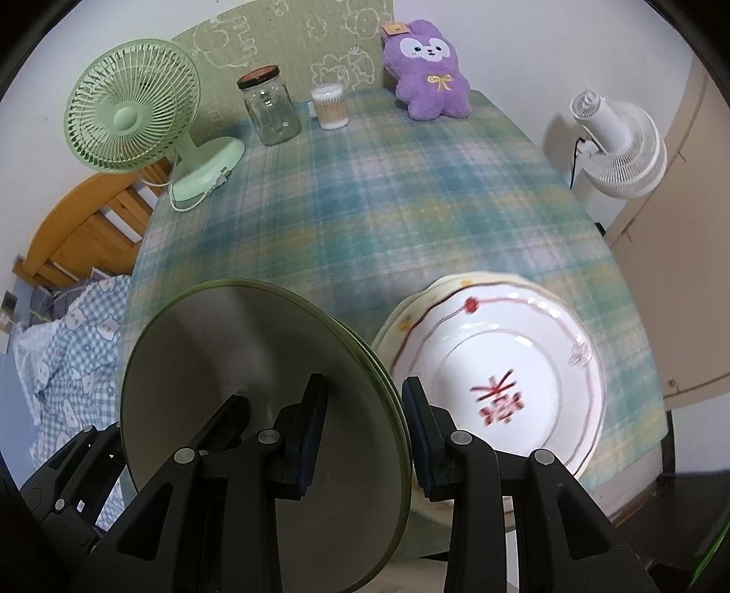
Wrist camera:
Is pixel <524, 113> nearer the camera than pixel <464, 301>, or is it the reverse? pixel <464, 301>
Report the depth value at pixel <290, 146>. Answer in centimetres. No need to be exact. 41
Which is farther from the spot the photo was taken from, pixel <211, 122> or pixel <414, 270>? pixel <211, 122>
I want to know how far pixel <315, 415> is from the camera. Answer in centimetres. No need to be exact. 9
What is the distance between the camera and pixel <466, 365> (centimetres)? No need to be exact. 21
Let me check the distance from pixel <464, 301> to pixel <414, 270>. Answer in centimetres. No need to be exact. 9
